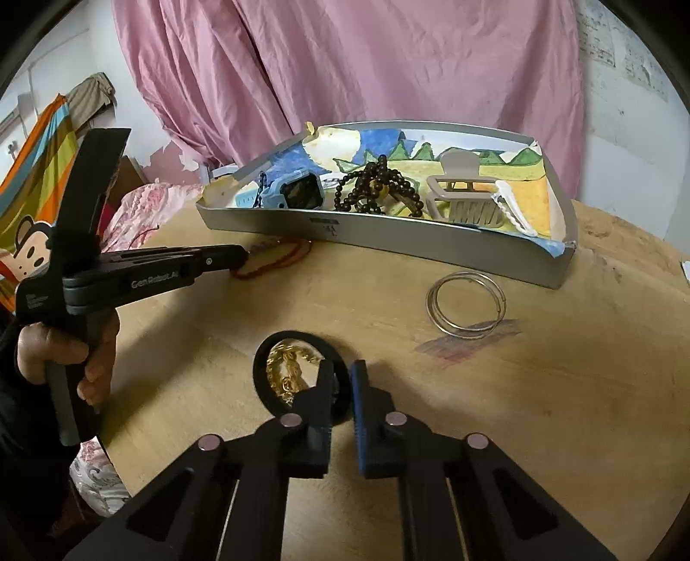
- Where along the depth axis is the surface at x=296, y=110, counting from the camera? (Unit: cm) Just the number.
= 66.9
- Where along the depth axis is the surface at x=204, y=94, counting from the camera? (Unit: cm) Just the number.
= 60.1
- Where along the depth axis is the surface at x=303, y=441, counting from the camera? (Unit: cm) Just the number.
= 6.9
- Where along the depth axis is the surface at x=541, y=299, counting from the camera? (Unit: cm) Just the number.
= 13.0
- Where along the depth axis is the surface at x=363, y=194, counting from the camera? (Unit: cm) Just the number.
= 19.8
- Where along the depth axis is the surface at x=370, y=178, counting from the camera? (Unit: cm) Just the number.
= 19.9
